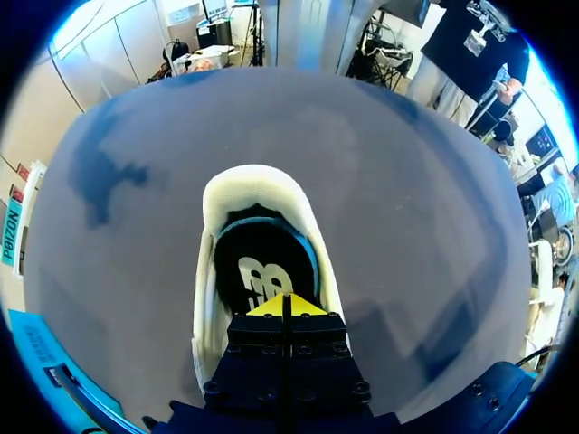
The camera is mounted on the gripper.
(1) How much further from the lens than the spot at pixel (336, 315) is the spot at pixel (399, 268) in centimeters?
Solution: Roughly 9.7 cm farther from the camera.
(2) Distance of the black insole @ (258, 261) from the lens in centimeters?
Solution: Roughly 9.5 cm from the viewpoint.
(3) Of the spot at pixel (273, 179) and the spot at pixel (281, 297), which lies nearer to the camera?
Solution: The spot at pixel (273, 179) is nearer.
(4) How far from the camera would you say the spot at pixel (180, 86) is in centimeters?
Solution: It's roughly 27.5 cm from the lens.
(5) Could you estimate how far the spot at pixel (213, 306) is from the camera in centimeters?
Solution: 9.1 cm, roughly.
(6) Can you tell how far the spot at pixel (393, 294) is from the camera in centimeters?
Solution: 17.1 cm, roughly.
